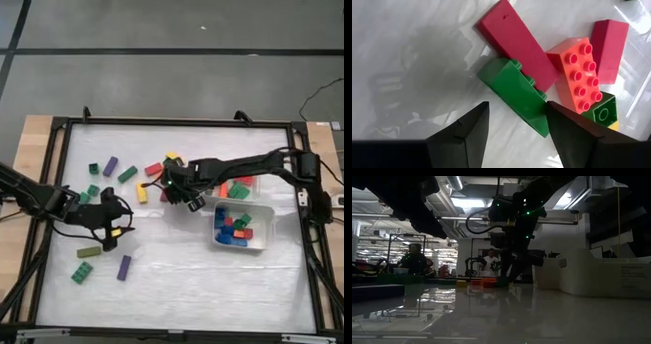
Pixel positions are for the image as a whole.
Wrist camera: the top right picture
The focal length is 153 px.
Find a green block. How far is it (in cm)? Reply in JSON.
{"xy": [515, 93], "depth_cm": 9.6}
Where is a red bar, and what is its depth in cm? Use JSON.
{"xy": [516, 43], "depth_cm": 10.6}
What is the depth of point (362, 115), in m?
0.096
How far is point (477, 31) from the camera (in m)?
0.110
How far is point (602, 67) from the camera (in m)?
0.145
